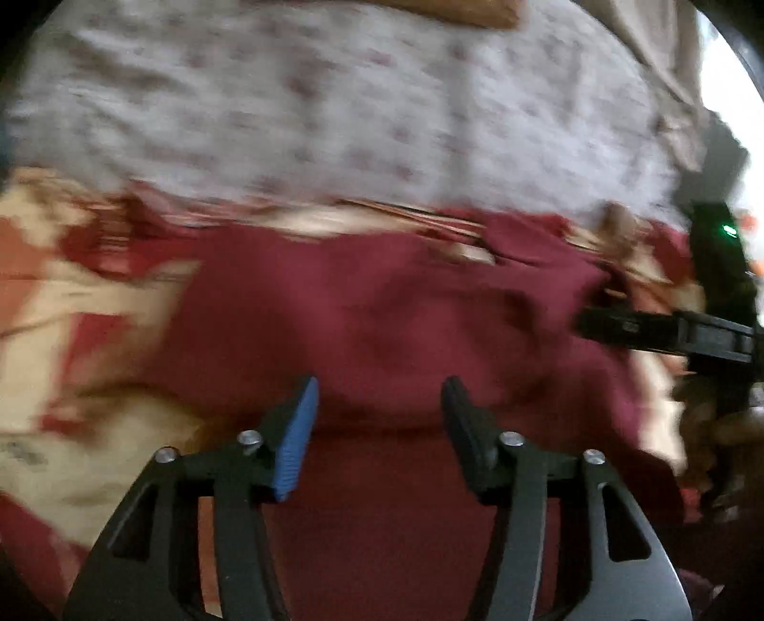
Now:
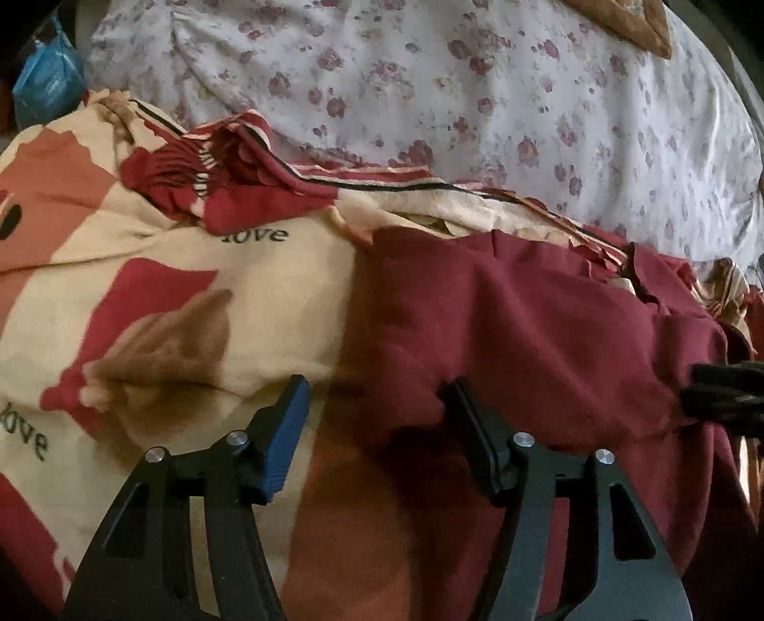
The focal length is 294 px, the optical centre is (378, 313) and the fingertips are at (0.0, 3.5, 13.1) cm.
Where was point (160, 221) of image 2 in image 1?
[92, 281]
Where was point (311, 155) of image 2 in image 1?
[186, 206]
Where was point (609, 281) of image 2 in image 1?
[450, 253]
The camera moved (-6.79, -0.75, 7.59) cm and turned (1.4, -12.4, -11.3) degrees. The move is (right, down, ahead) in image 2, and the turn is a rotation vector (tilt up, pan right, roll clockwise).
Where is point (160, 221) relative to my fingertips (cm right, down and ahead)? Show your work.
In image 1: (92, 281)
Lens distortion: too large to triangulate
Estimated depth ≈ 18.5 cm
Right of the camera ≈ -17.9 cm
Down from the camera ≈ -7.6 cm
Offset = (right, down, depth) - fingertips = (-17.9, -7.6, 18.5) - (0.0, 3.5, 13.1) = (-17.9, -11.1, 5.4) cm
If I closed now, would that point be between the fingertips? no
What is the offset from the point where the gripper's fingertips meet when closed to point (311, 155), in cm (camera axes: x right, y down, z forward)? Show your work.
In image 1: (186, 206)
Lens distortion: too large to triangulate
Estimated depth ≈ 24.7 cm
Right of the camera ≈ -6.4 cm
Down from the camera ≈ -15.0 cm
Offset = (right, down, depth) - fingertips = (-6.4, -15.0, 24.7) - (0.0, 3.5, 13.1) = (-6.4, -18.5, 11.6) cm
If I closed now, would that point be between the fingertips? no
